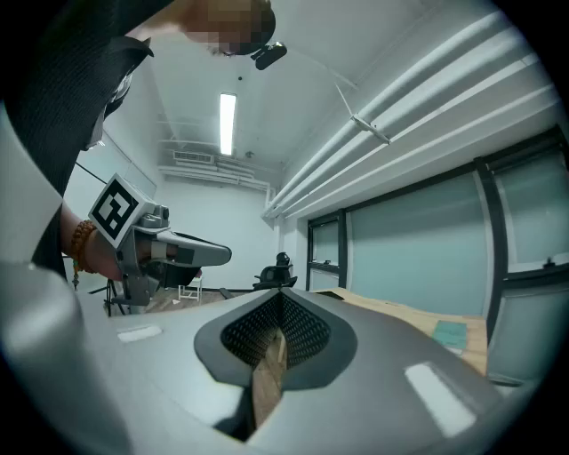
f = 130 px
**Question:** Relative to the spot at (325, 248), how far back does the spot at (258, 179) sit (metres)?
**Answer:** 1.00 m

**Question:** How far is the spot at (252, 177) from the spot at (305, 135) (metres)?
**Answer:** 1.62 m

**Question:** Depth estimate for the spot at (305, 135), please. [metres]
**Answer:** 2.15 m

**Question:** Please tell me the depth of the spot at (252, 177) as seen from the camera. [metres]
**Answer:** 3.18 m

